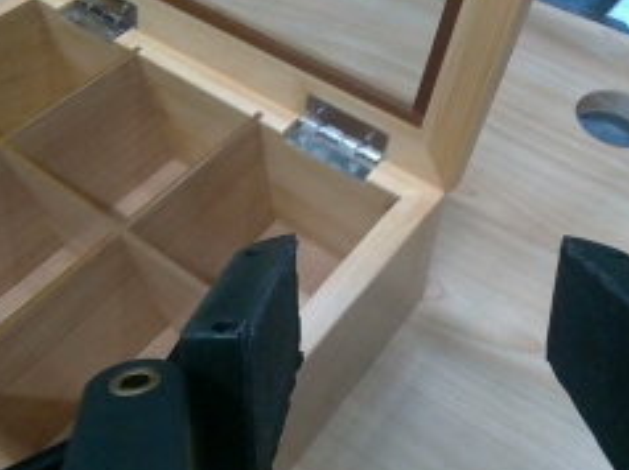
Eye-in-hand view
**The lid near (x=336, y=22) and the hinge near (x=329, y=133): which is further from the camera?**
The lid

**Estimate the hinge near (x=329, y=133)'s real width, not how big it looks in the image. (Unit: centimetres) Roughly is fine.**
2 cm

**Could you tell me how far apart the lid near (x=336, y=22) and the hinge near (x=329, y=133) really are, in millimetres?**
198 mm

